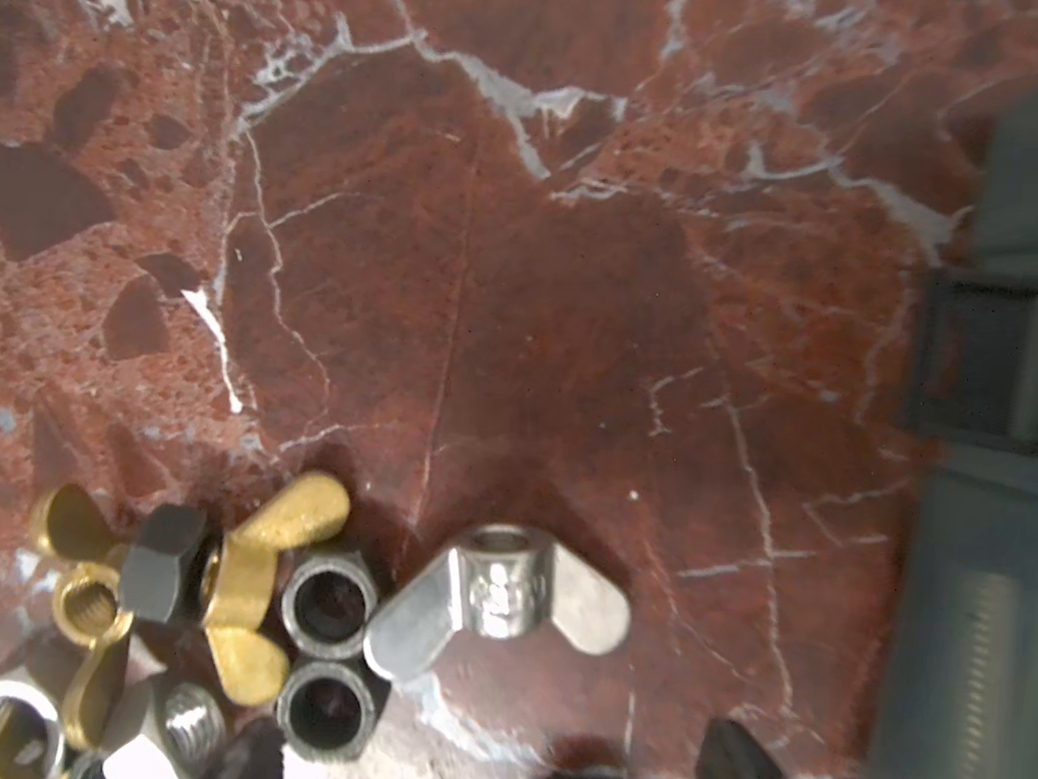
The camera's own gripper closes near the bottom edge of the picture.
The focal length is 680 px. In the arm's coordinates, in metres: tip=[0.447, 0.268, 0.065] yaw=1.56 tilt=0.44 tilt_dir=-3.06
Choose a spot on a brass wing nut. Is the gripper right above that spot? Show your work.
Brass wing nut: at (304, 515)
Spot straight below the gripper: (502, 637)
Offset right in the picture ≈ -0.041 m
Offset up in the picture ≈ 0.020 m
Picture right, in the arm's axes = (cos(yaw), sin(yaw)) = (cos(1.56), sin(1.56)) = (0.011, 1.000)
Picture up, in the arm's axes = (-sin(yaw), cos(yaw)) = (-1.000, 0.011)
Move = offset right × picture right + offset up × picture up = -0.041 × (0.011, 1.000) + 0.020 × (-1.000, 0.011) = (-0.020, -0.041) m
New position = tip + move = (0.447, 0.268) + (-0.020, -0.041) = (0.427, 0.227) m
Distance to move = √((-0.020)² + (-0.041)²) = 0.046 m
Lined up (within 0.02 m)? 0.046 ≥ 0.02, so no
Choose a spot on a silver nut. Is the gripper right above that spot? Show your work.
Silver nut: at (164, 731)
Spot straight below the gripper: (502, 637)
Offset right in the picture ≈ -0.065 m
Offset up in the picture ≈ -0.018 m
Picture right, in the arm's axes = (cos(yaw), sin(yaw)) = (cos(1.56), sin(1.56)) = (0.011, 1.000)
Picture up, in the arm's axes = (-sin(yaw), cos(yaw)) = (-1.000, 0.011)
Move = offset right × picture right + offset up × picture up = -0.065 × (0.011, 1.000) + (-0.018) × (-1.000, 0.011) = (0.017, -0.065) m
New position = tip + move = (0.447, 0.268) + (0.017, -0.065) = (0.464, 0.203) m
Distance to move = √(0.017² + (-0.065)²) = 0.067 m
Lined up (within 0.02 m)? 0.067 ≥ 0.02, so no
